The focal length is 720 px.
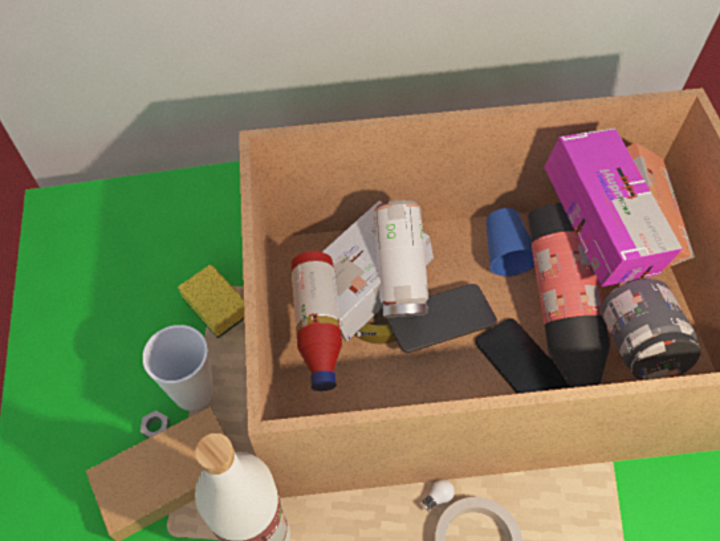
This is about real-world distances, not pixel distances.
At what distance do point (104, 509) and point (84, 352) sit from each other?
0.239 m

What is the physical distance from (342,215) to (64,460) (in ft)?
1.633

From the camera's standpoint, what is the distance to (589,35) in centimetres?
117.2

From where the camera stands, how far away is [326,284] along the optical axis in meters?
0.886

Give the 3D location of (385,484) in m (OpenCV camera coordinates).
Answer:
(0.030, 0.259, 0.871)

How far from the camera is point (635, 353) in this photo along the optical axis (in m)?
0.821

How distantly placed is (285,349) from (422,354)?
0.608ft

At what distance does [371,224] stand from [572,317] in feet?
0.939

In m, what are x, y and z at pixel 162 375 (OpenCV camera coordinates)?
(-0.249, 0.133, 0.900)

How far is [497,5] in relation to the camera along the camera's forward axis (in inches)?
42.94

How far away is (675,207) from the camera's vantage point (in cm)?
94.1

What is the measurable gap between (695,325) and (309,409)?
1.764 feet

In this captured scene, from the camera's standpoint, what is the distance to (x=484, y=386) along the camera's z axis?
37.24 inches

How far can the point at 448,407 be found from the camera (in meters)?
0.700

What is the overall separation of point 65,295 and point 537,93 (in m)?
0.849

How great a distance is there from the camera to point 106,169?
123.1cm

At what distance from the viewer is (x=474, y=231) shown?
3.551 ft

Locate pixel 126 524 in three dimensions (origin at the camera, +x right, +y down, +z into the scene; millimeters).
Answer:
(-267, 291, 819)
